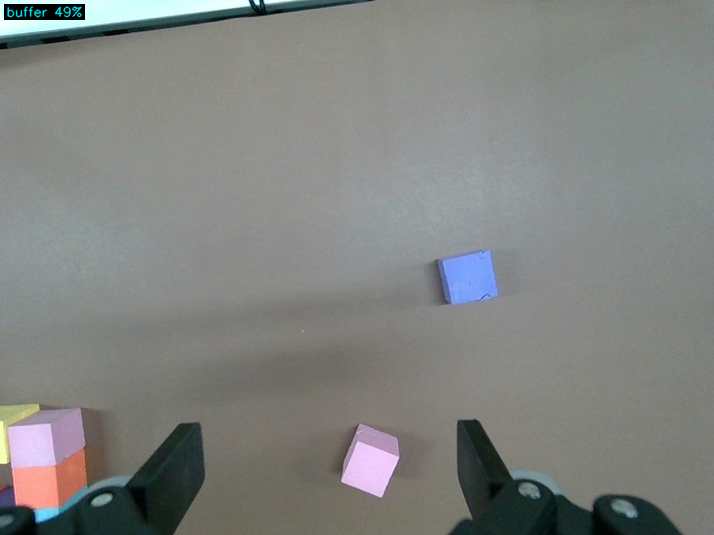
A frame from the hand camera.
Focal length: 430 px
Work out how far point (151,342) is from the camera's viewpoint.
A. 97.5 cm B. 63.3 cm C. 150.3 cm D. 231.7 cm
B

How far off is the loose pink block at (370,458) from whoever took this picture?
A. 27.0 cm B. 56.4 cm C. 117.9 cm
B

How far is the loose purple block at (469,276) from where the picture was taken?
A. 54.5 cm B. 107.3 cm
A

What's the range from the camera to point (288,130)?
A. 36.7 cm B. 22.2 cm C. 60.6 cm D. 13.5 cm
C

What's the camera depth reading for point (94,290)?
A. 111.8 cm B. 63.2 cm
B

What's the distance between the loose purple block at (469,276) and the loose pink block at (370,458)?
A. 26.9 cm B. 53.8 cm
A

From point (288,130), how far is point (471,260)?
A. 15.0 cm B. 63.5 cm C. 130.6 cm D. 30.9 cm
D

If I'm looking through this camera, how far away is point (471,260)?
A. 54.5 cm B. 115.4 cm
A

